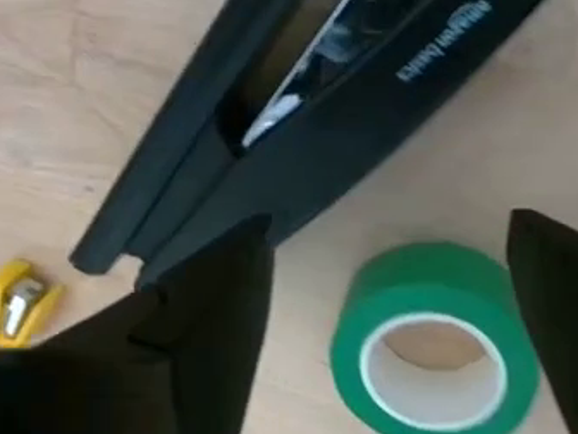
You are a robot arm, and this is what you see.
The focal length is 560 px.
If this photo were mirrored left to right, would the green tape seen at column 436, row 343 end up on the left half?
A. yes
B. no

A. yes

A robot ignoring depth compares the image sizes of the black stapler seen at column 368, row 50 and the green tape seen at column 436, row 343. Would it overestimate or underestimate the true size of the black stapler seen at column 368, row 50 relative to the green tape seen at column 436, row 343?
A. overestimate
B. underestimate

A. overestimate

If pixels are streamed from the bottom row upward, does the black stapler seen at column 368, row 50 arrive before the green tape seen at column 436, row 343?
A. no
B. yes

A. no

